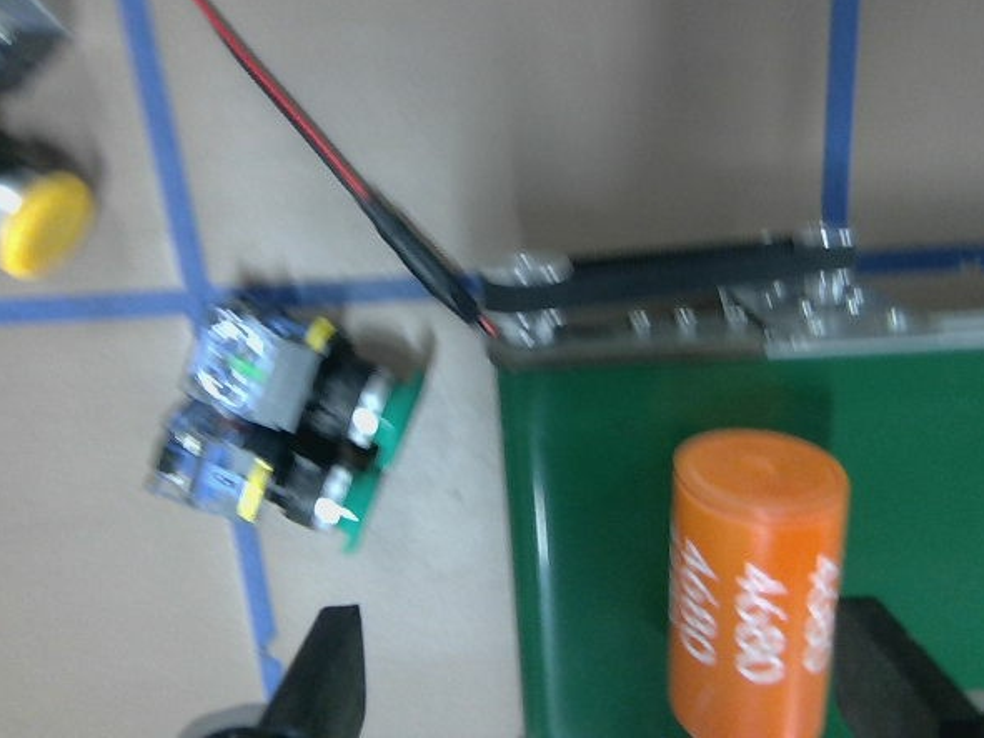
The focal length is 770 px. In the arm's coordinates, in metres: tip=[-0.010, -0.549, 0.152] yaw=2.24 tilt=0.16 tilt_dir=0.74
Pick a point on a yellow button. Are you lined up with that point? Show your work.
Yellow button: pixel (52, 220)
Spot straight below the gripper: (568, 452)
Error right in the picture ~ -0.181 m
Error up in the picture ~ 0.069 m
Picture right, in the arm's axes = (cos(yaw), sin(yaw)) = (cos(2.24), sin(2.24)) = (-0.620, 0.784)
Picture up, in the arm's axes = (-sin(yaw), cos(yaw)) = (-0.784, -0.620)
Move = error right * picture right + error up * picture up = -0.181 * (-0.620, 0.784) + 0.069 * (-0.784, -0.620) = (0.058, -0.185) m
Goal = tip + move = (-0.010, -0.549) + (0.058, -0.185) = (0.048, -0.734) m
Distance to move = sqrt(0.058**2 + (-0.185)**2) = 0.194 m
Lined up (within 0.02 m)? 0.194 >= 0.02, so no
